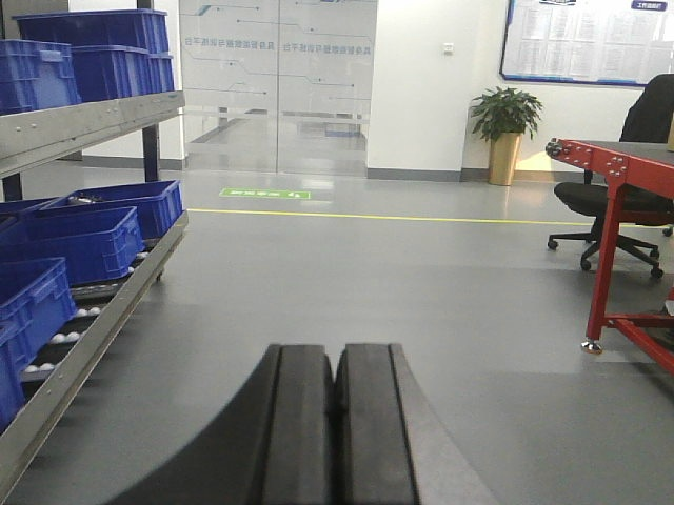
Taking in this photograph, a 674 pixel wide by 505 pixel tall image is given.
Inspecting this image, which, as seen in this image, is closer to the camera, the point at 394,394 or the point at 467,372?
the point at 394,394

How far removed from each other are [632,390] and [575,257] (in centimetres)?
144.3

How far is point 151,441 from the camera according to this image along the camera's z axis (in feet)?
4.70

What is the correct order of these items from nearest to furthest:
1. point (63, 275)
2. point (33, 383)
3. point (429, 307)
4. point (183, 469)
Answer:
point (183, 469) < point (33, 383) < point (63, 275) < point (429, 307)

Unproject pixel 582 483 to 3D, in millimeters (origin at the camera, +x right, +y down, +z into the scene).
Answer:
(670, 669, 1363)

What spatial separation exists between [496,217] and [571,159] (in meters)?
1.72

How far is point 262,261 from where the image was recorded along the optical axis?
2.81m

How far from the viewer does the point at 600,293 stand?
6.536ft

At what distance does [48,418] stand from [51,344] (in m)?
0.28

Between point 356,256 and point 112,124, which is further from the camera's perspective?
point 356,256

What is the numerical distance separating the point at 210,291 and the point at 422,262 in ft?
3.95

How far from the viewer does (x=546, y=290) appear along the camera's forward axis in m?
2.60

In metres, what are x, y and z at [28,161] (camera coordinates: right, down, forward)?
(-0.577, -0.133, 0.996)

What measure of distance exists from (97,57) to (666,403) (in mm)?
2089

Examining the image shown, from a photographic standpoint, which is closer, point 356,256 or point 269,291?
point 269,291

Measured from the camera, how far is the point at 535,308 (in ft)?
7.83

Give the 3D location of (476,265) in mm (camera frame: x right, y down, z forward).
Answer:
(832, 200, 2894)

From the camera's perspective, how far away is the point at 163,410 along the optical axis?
1561 millimetres

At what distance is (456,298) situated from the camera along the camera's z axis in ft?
8.08

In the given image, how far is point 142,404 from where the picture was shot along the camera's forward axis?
5.198 feet

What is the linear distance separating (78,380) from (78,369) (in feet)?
0.08

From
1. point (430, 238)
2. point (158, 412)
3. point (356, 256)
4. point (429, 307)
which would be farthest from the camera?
point (430, 238)

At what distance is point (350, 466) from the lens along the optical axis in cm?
7.9
